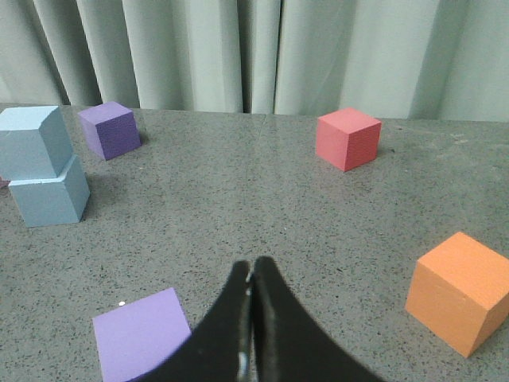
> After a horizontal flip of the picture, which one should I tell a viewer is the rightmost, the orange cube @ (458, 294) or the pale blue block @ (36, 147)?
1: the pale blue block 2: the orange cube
1: the pale blue block
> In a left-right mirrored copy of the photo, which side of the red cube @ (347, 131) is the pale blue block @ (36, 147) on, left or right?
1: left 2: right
2: right
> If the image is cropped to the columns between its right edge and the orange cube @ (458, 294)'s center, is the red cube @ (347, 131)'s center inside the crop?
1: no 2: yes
1: no
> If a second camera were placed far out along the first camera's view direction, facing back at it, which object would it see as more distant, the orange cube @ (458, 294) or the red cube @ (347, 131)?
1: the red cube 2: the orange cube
2: the orange cube
